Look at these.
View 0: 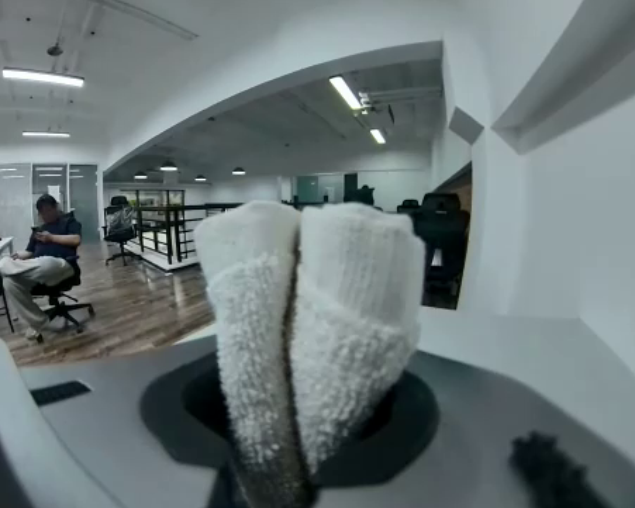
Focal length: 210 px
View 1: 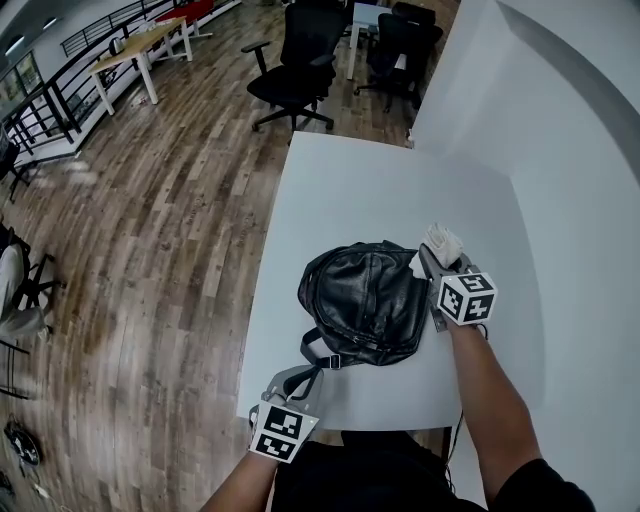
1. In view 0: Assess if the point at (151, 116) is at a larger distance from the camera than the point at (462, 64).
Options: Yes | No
Yes
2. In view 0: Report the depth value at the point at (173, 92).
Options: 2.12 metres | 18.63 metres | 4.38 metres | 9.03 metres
2.12 metres
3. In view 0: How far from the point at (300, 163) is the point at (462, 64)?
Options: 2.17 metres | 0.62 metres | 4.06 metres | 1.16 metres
4.06 metres
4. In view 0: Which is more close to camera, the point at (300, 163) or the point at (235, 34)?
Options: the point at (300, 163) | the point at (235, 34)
the point at (235, 34)
